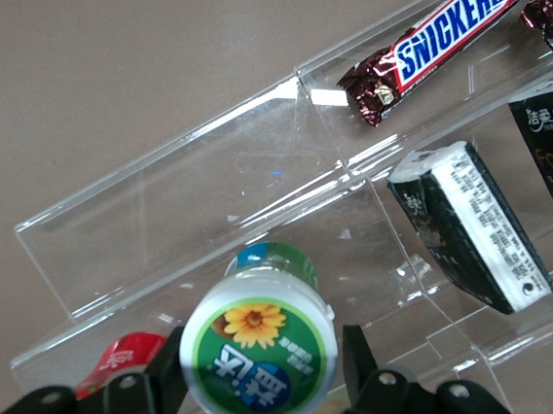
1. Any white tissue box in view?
Nope
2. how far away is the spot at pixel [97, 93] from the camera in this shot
295 millimeters
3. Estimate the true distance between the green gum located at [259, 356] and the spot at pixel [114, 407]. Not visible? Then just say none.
47 millimeters
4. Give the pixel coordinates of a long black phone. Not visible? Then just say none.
none
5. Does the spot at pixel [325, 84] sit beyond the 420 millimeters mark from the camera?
Nope
